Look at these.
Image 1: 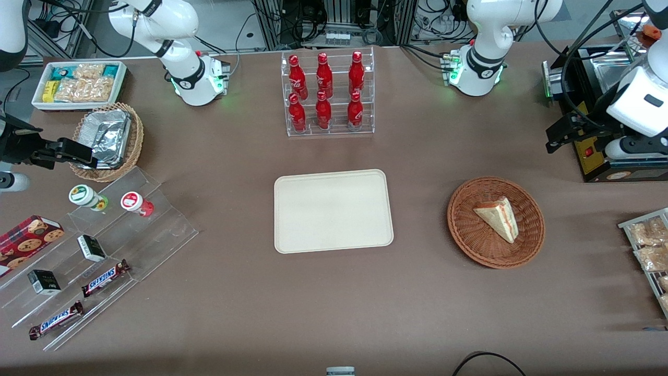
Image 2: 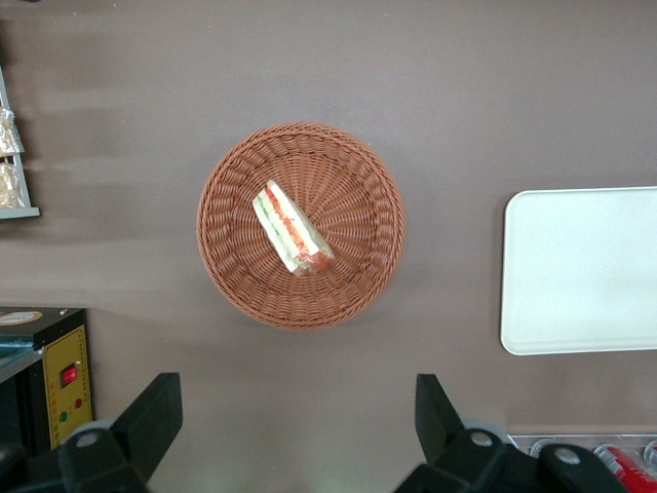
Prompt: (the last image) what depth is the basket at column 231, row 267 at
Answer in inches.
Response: 23.5 inches

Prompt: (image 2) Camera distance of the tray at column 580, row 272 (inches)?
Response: 25.0 inches

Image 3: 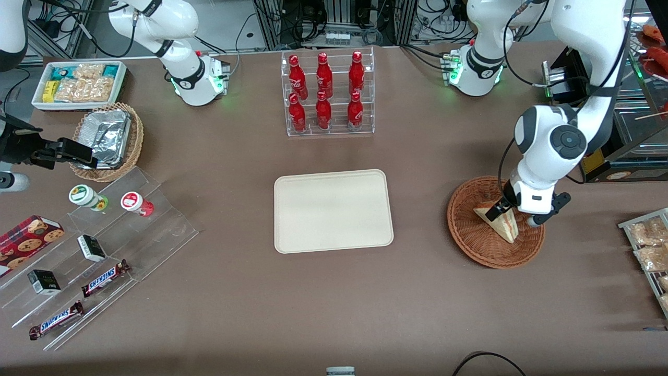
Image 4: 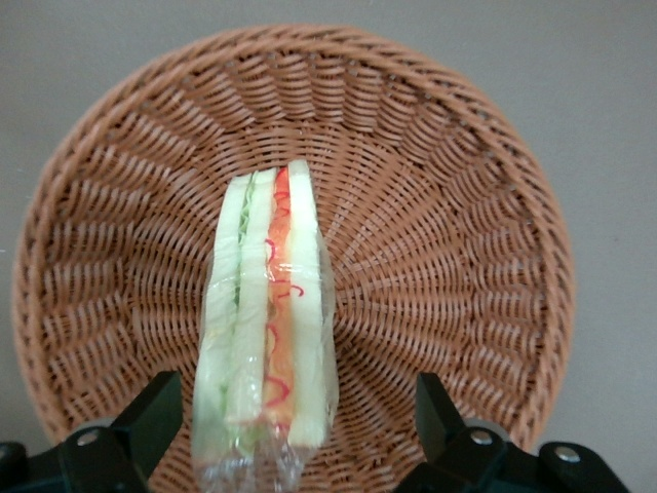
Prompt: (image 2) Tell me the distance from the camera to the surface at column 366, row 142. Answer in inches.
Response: 23.5 inches

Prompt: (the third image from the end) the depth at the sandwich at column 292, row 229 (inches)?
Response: 20.2 inches

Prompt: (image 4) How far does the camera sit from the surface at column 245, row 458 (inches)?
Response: 5.5 inches

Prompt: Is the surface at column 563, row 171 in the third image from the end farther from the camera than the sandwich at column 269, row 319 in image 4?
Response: yes

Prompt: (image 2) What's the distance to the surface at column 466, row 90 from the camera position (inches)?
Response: 23.2 inches

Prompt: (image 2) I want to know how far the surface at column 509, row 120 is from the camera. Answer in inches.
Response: 23.5 inches

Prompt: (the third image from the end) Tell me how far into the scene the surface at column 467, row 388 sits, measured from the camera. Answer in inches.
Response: 26.2 inches

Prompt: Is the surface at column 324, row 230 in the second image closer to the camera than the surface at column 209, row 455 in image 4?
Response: no

